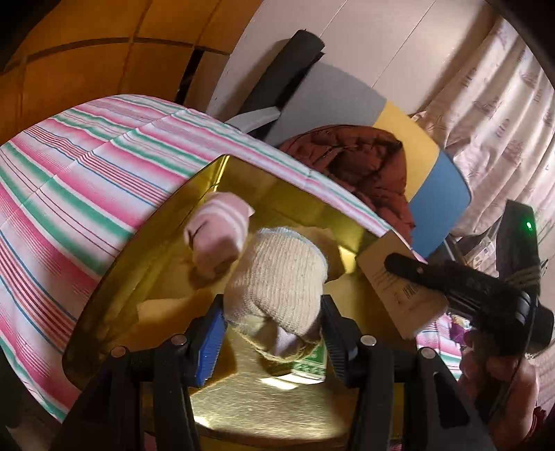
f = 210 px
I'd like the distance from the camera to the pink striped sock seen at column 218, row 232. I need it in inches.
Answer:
6.7 inches
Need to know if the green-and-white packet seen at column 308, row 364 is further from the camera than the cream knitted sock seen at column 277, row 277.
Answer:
yes
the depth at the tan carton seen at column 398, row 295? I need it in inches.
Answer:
6.2 inches
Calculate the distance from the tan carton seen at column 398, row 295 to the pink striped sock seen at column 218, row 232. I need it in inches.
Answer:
6.4 inches
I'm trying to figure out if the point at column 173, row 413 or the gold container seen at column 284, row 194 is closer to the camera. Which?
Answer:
the point at column 173, row 413
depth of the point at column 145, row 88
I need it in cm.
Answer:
55.0 centimeters
